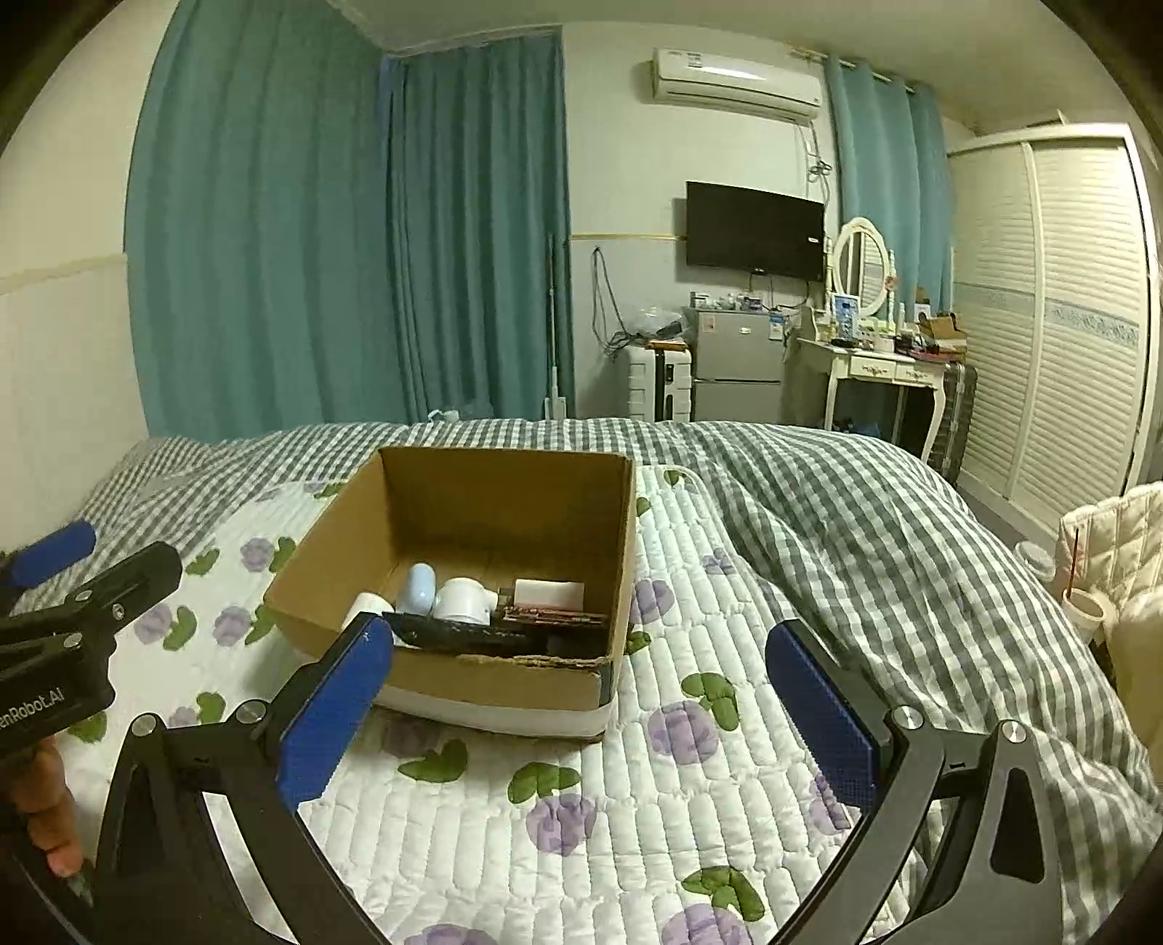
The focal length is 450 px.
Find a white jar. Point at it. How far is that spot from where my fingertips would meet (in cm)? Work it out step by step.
Where the fingertips would meet: pixel (584, 611), depth ≈ 12.9 cm
White jar: pixel (463, 599), depth ≈ 31.6 cm
Ahead = object depth - fingertip depth = 31.6 - 12.9 = 18.7 cm
Right of the fingertips ≈ -8.8 cm
Down from the fingertips ≈ 4.6 cm
Distance = sqrt(ahead^2 + right^2 + down^2) = sqrt(18.7^2 + (-8.8)^2 + 4.6^2) = 21.2 cm
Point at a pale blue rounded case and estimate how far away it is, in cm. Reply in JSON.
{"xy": [420, 589], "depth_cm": 32.6}
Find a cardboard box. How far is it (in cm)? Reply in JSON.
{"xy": [479, 676], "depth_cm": 21.3}
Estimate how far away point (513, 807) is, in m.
0.215
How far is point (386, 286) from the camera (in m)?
2.023
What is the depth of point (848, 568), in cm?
31.1
